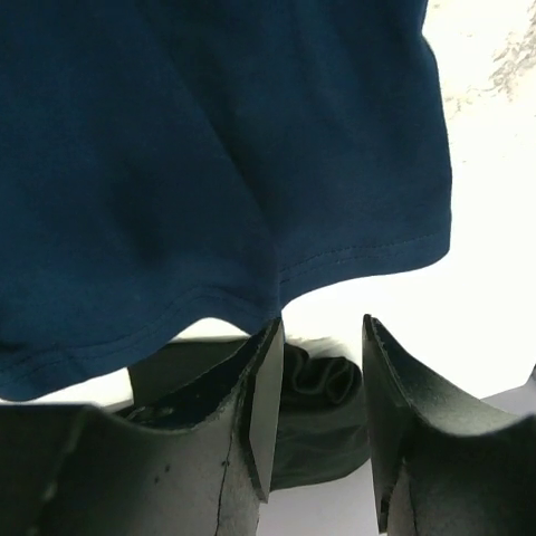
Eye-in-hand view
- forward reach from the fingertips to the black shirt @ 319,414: 0.5 in
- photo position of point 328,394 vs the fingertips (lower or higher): lower
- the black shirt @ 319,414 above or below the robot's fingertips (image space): below
